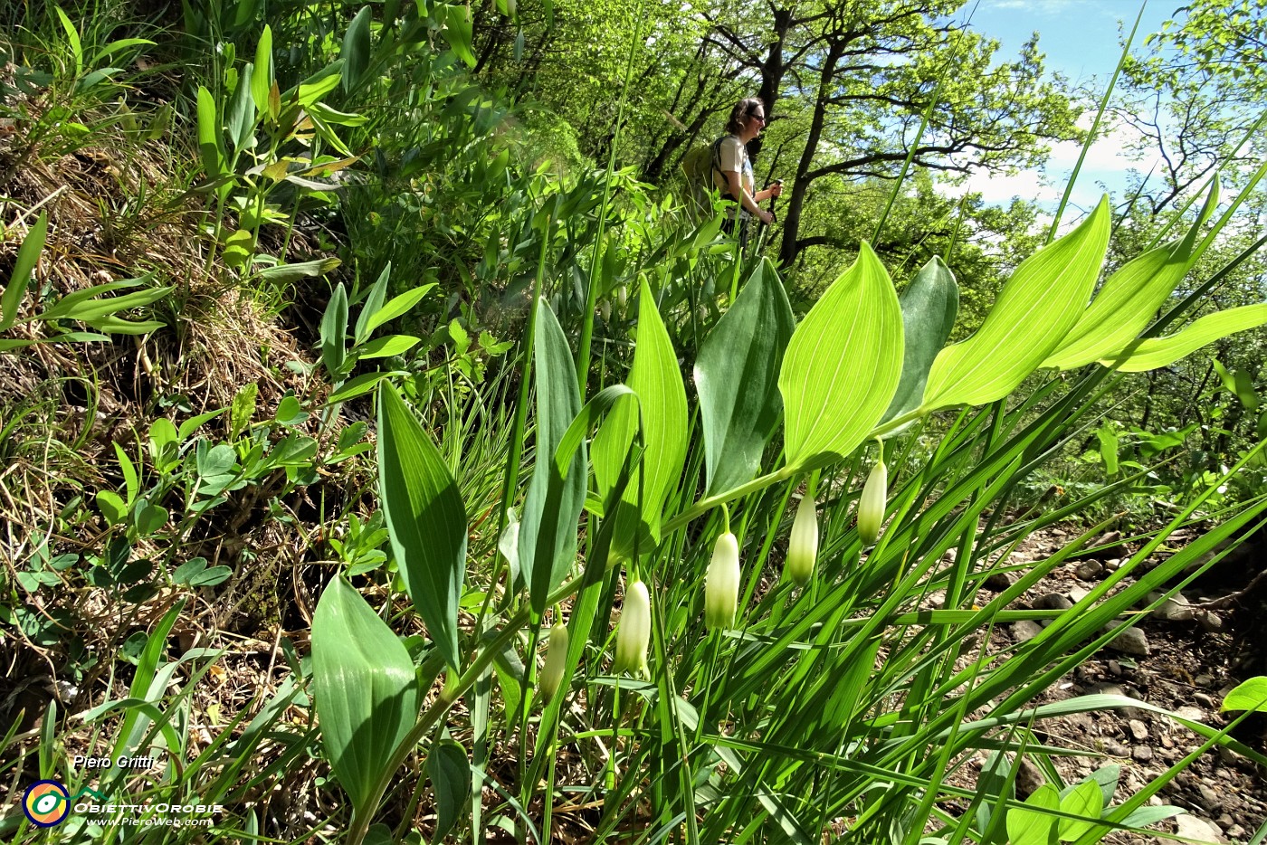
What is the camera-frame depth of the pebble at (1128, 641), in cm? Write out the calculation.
Opposite edges: (1107, 645), (1148, 645)
Actual size parallel to the image plane ≈ 11.6 cm
Size in pixels = 1148 - 1107 = 41 px
Focal length ≈ 730 px
Distance = focal length * actual size / size in pixels = 730 * 11.6 / 41 = 206.5 cm
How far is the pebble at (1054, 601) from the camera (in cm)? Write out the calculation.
Opposite edges: (1031, 602), (1072, 602)
Actual size parallel to the image plane ≈ 12.6 cm
Size in pixels = 1072 - 1031 = 41 px
Distance = focal length * actual size / size in pixels = 730 * 12.6 / 41 = 224.3 cm
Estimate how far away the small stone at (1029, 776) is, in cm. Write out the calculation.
Opposite edges: (1016, 795), (1043, 775)
Actual size parallel to the image plane ≈ 6.8 cm
Size in pixels = sqrt((1043 - 1016)^2 + (795 - 775)^2) = 34 px
Distance = focal length * actual size / size in pixels = 730 * 6.8 / 34 = 146.0 cm
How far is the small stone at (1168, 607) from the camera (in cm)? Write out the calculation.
Opposite edges: (1145, 606), (1193, 608)
Actual size parallel to the image plane ≈ 14.4 cm
Size in pixels = sqrt((1193 - 1145)^2 + (608 - 606)^2) = 48 px
Distance = focal length * actual size / size in pixels = 730 * 14.4 / 48 = 219.0 cm
